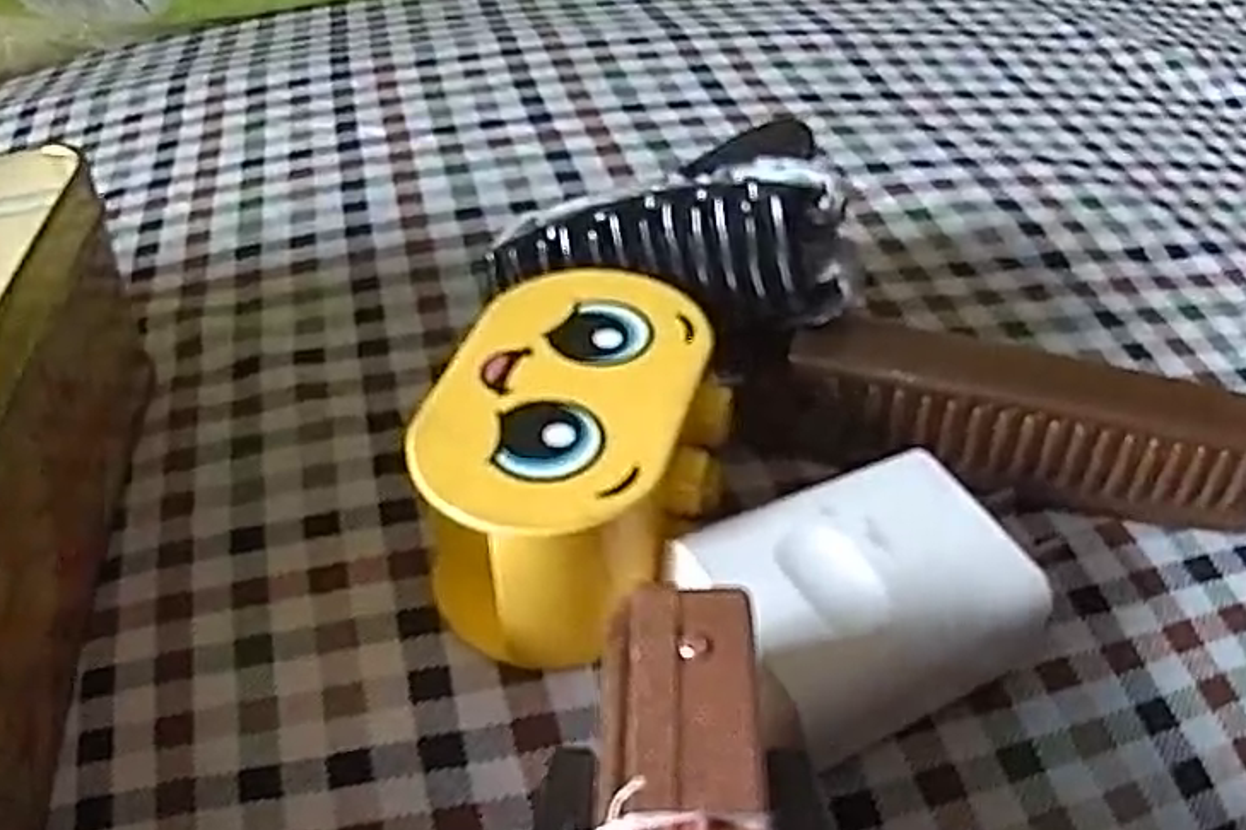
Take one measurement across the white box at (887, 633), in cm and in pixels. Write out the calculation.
Physical size ≈ 3.7 cm
Opposite edges: (813, 487), (927, 712)
Size in pixels = √((927 - 813)² + (712 - 487)²) = 252 px
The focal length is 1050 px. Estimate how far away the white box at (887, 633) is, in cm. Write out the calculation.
Depth = focal length × physical size / size in pixels = 1050 × 3.7 / 252 = 15.4 cm
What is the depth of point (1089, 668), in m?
0.16
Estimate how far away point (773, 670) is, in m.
0.13
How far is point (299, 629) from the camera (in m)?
0.16
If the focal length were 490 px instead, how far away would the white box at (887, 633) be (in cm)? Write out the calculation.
Depth = focal length × physical size / size in pixels = 490 × 3.7 / 252 = 7.2 cm
